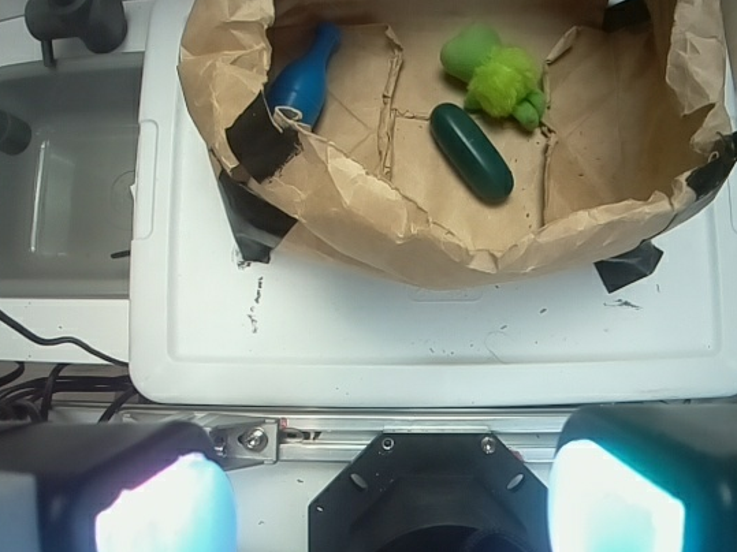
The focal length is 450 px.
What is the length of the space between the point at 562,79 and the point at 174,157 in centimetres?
26.4

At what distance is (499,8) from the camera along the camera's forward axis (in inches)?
11.70

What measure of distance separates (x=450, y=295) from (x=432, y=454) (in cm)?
9.6

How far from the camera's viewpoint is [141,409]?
296 mm

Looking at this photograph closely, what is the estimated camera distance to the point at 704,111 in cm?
18.9

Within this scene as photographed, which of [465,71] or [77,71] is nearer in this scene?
[465,71]

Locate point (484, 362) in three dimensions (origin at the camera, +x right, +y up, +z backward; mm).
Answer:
(73, -54, -279)

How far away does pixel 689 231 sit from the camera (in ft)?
0.932

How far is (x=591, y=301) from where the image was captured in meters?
0.281

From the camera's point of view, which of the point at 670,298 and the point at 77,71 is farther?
the point at 77,71

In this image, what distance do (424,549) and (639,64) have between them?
1.021ft

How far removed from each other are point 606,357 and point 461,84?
0.660ft

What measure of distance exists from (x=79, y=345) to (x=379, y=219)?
25.4cm

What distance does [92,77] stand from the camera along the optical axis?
33.2 centimetres

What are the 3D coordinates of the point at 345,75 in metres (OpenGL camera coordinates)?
(-0.016, 0.133, -0.301)

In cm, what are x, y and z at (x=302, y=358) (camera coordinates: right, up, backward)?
(-4.1, -5.2, -28.4)

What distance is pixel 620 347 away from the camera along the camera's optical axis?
0.909 feet

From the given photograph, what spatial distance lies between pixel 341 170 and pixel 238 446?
0.191 m

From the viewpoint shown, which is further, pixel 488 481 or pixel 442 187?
pixel 442 187

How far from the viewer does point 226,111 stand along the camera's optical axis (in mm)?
184

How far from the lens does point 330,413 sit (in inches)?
11.01
